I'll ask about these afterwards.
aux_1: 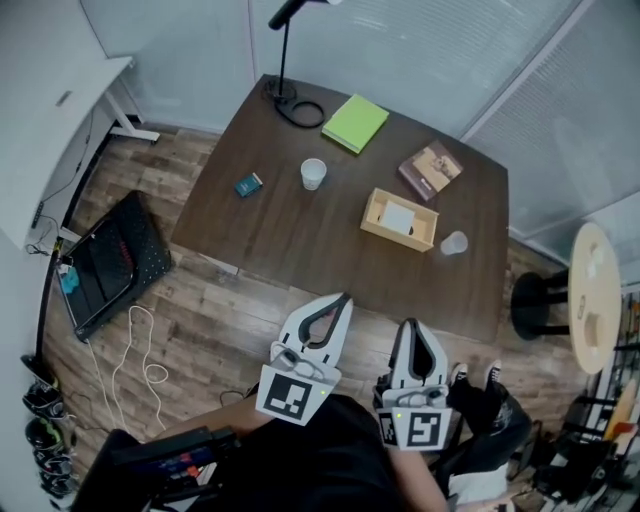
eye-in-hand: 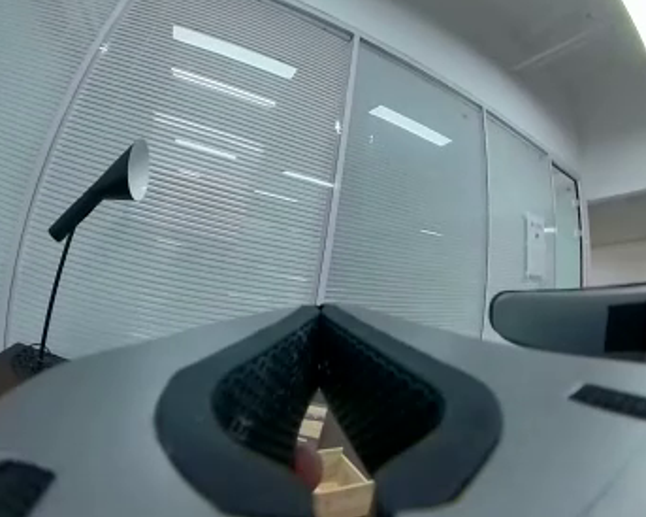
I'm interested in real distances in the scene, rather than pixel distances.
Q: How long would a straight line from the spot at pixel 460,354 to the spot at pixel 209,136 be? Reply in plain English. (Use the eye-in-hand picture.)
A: ~1.07 m
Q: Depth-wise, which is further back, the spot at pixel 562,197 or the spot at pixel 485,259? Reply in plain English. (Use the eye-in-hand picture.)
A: The spot at pixel 562,197 lies farther out.
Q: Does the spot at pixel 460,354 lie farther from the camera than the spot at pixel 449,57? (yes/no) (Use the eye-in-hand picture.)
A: No
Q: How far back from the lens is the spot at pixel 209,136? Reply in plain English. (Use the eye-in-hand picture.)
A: I'd estimate 0.93 m.
